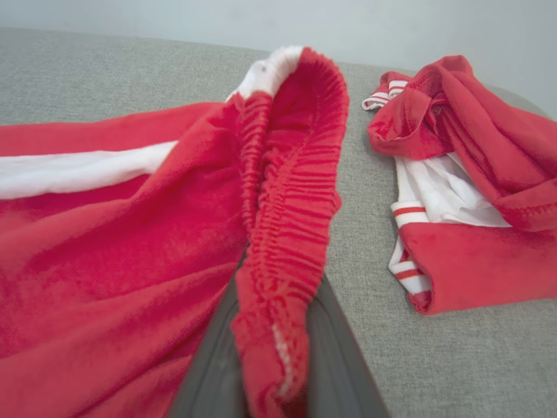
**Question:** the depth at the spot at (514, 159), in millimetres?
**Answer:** 136 mm

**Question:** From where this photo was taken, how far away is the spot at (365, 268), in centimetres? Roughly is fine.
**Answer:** 14 cm

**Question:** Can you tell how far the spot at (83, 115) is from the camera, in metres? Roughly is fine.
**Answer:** 0.18 m

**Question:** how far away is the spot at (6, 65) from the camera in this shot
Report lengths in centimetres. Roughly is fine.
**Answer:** 20 cm

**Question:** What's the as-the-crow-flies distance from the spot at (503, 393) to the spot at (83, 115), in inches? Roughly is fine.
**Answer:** 11 in

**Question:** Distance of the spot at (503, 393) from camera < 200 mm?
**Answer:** yes

